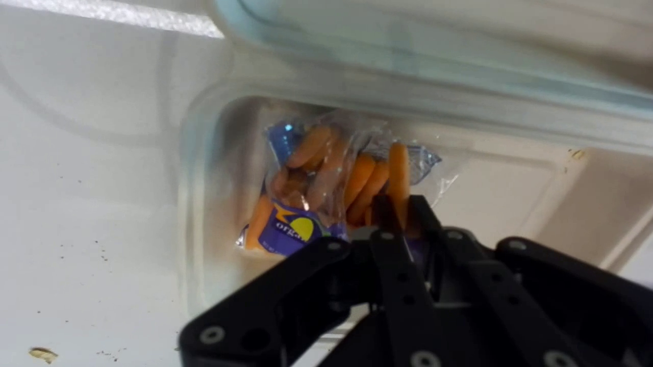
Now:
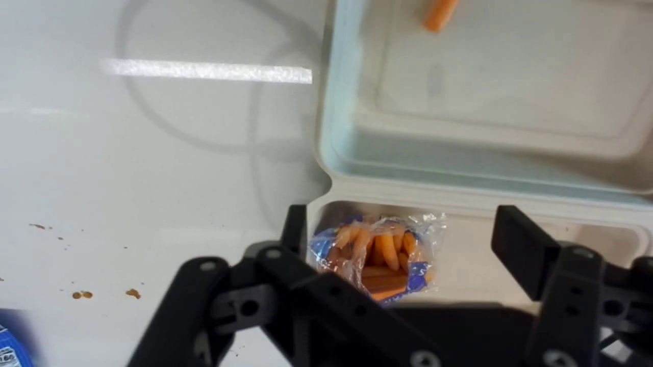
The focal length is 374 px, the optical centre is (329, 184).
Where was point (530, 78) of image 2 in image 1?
out of view
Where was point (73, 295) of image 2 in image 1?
out of view
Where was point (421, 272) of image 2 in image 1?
hidden
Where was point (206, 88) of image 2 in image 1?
out of view
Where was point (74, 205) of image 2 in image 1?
out of view
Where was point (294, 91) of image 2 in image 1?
out of view
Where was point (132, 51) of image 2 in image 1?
out of view
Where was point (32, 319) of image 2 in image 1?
out of view
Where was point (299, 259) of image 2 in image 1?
on the gripper
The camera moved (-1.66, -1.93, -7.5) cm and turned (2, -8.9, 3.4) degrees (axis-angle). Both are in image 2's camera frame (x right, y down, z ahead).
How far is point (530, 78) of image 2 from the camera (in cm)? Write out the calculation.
Same point in image 1: out of view, so can't triangulate
Estimated depth ≈ 21.7 cm
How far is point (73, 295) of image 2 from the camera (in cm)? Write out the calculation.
Same point in image 1: out of view, so can't triangulate
Estimated depth ≈ 33.6 cm
